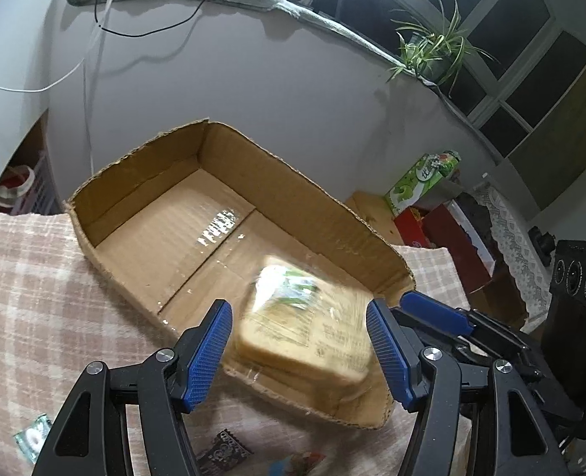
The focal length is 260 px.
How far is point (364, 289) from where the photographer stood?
0.273 m

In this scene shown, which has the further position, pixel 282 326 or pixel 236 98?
pixel 236 98

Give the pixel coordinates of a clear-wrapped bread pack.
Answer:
[306, 335]

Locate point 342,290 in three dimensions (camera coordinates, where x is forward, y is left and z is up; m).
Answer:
(0.216, -0.042, -0.045)

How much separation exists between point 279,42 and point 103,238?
0.480 meters

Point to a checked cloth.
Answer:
(24,293)

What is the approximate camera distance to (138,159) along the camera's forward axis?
0.173 meters

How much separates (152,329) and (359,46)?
61.7cm

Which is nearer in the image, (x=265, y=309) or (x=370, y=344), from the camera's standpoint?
(x=265, y=309)

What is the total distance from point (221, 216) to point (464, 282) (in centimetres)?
81.3

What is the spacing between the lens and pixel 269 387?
0.172 m

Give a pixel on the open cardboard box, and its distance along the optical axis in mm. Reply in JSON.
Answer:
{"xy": [205, 155], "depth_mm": 254}

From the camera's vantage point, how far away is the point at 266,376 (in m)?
0.176

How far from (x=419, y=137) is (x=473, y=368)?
0.815 meters

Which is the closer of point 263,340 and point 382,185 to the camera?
point 263,340

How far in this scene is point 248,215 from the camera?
26.2 centimetres

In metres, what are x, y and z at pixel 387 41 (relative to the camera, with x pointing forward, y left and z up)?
(0.470, -0.230, 0.484)

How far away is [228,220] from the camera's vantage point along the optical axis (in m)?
0.245

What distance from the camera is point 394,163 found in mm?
799

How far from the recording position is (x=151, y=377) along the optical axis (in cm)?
6.3

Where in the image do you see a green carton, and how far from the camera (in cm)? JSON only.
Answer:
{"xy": [423, 178], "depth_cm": 78.8}
